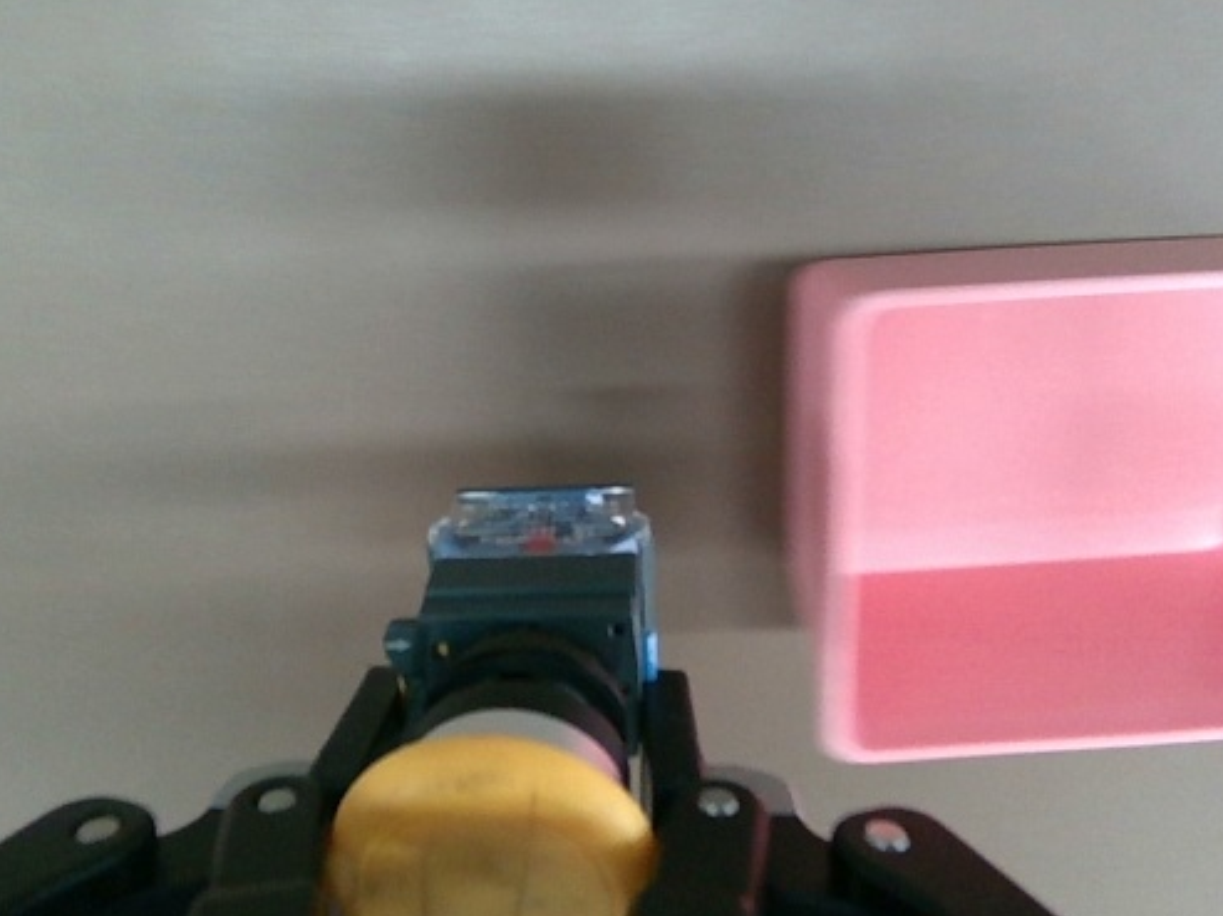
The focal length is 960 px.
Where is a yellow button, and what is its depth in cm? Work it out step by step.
Location: (484, 852)
Edges: (328, 852), (653, 852)
Size in pixels = 653 − 328 = 325 px
True size ≈ 3.7 cm
Depth = focal length × true size / size in pixels = 960 × 3.7 / 325 = 10.9 cm
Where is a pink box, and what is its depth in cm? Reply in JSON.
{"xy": [1087, 467], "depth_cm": 27.2}
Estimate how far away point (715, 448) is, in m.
0.268
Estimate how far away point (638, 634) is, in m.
0.146
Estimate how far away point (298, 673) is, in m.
0.285
